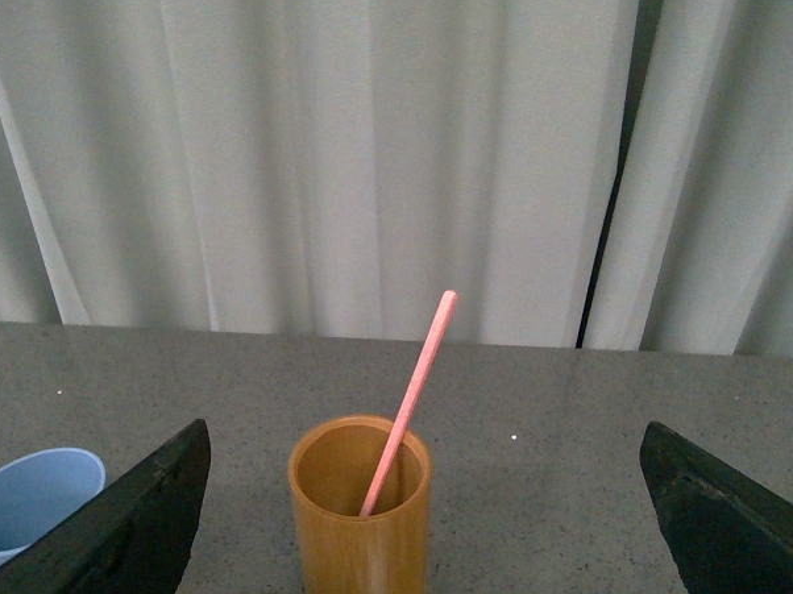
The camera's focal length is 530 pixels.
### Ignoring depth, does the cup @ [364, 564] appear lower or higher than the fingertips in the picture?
In the picture, the cup @ [364, 564] appears lower than the fingertips.

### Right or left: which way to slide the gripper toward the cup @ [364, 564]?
Left, as far as I can tell.

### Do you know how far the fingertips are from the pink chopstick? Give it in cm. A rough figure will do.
Close to 18 centimetres.

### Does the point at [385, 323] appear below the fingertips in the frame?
No.

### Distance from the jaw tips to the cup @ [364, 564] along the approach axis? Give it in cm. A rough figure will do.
10 centimetres.

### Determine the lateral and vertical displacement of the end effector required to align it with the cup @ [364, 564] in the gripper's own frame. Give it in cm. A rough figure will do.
The gripper should go 1 centimetre to the left and 18 centimetres down.

